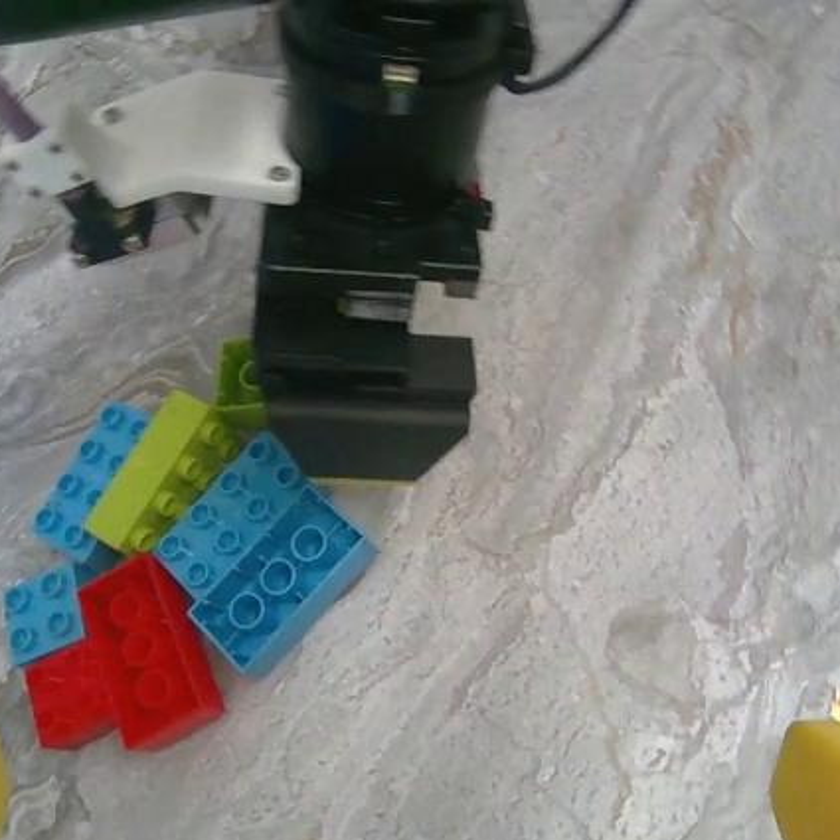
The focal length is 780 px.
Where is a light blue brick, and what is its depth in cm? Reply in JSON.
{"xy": [261, 607], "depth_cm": 27.2}
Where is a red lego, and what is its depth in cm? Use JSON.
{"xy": [165, 696], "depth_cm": 26.8}
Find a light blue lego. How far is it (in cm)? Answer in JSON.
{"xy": [42, 603], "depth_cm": 29.8}
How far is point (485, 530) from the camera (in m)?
0.28
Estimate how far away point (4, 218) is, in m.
0.41
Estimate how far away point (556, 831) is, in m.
0.24
